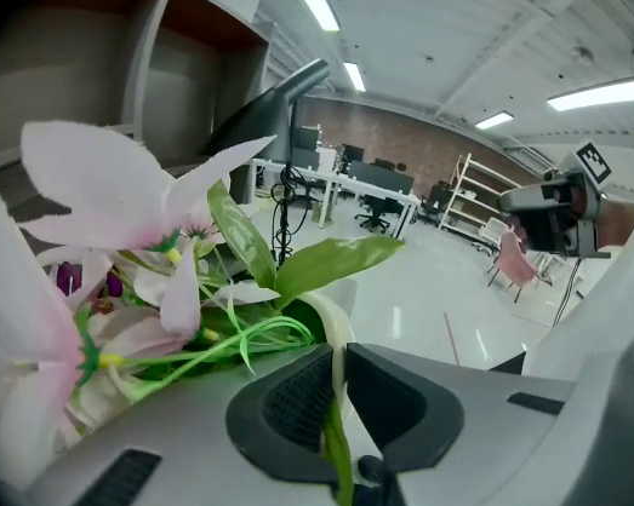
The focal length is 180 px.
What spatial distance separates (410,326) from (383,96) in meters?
4.816

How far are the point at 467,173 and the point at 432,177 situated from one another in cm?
88.1

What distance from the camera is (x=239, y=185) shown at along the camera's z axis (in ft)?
1.399

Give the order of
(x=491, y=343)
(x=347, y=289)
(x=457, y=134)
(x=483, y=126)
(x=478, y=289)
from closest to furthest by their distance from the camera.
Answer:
1. (x=347, y=289)
2. (x=491, y=343)
3. (x=478, y=289)
4. (x=483, y=126)
5. (x=457, y=134)

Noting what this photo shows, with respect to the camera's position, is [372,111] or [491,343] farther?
[372,111]

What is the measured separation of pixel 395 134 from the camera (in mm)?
3782

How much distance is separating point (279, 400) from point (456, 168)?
5339 mm

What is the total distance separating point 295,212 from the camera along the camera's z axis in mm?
3024

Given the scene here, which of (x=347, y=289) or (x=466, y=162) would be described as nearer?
(x=347, y=289)

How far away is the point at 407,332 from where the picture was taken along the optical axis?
129.2 centimetres

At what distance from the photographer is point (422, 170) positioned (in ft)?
12.889

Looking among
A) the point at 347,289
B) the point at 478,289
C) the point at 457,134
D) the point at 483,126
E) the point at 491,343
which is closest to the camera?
the point at 347,289

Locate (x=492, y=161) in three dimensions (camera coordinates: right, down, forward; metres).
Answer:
(4.349, -2.346, 3.115)

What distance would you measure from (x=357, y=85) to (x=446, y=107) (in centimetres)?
195.3

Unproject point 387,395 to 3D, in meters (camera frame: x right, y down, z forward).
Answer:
(0.030, 0.063, 0.065)

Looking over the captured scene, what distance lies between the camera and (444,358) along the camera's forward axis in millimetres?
1078

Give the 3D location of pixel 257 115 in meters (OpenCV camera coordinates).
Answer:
(-0.087, -0.193, 0.219)

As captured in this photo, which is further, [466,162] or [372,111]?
[372,111]

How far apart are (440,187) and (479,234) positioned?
1.421 metres

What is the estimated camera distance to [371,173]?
6.850ft

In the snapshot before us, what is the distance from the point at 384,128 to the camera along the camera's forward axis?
379.9 centimetres

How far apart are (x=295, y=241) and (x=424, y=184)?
3.857m

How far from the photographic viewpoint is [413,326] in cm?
135.1
